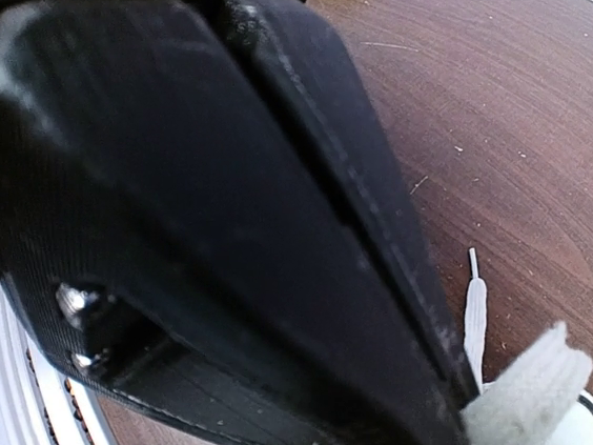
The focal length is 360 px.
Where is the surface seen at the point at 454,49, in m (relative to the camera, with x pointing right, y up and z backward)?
(0.146, 0.159, -0.281)

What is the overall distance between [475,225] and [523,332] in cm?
6.8

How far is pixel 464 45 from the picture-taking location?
28.4 cm

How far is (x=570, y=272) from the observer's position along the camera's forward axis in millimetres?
163

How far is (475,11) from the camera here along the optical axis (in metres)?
0.317

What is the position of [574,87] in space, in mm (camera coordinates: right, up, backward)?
(247, 120, -235)

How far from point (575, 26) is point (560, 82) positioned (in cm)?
14.7

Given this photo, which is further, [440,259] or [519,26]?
[519,26]

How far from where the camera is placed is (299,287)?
27 mm

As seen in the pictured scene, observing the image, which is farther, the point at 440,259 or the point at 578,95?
the point at 578,95

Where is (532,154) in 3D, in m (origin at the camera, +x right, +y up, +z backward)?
(0.165, 0.048, -0.209)

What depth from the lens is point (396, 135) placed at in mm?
237

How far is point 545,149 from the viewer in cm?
20.8

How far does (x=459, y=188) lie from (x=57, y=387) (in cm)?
29.4

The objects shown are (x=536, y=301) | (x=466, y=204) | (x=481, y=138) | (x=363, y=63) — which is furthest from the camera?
(x=363, y=63)

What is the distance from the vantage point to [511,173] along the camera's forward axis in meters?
0.205

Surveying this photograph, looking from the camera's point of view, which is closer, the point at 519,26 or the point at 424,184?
the point at 424,184

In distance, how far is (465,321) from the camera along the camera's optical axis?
0.539 ft

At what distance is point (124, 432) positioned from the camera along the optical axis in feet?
0.537

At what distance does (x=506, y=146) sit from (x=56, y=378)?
348 mm

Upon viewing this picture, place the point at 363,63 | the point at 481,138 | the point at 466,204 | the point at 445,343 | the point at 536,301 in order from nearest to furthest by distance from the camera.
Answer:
the point at 445,343
the point at 536,301
the point at 466,204
the point at 481,138
the point at 363,63

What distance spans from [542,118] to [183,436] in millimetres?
323

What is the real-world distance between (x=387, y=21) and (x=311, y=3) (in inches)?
4.14
